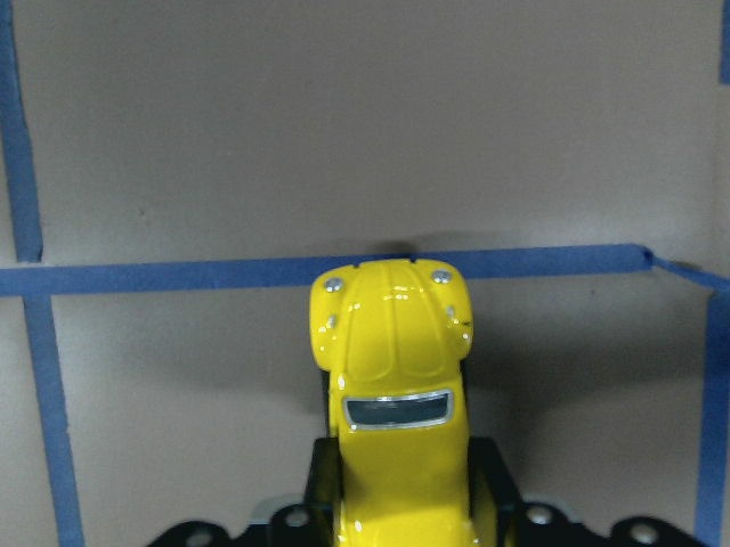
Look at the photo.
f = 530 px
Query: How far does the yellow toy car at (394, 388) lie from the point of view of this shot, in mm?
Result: around 152 millimetres
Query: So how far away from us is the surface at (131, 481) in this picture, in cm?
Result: around 20.0 centimetres
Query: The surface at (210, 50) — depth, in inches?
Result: around 6.9 inches
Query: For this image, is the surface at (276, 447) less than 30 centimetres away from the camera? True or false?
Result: true
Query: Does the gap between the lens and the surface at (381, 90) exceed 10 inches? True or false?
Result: false
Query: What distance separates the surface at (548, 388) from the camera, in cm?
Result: around 19.1 centimetres
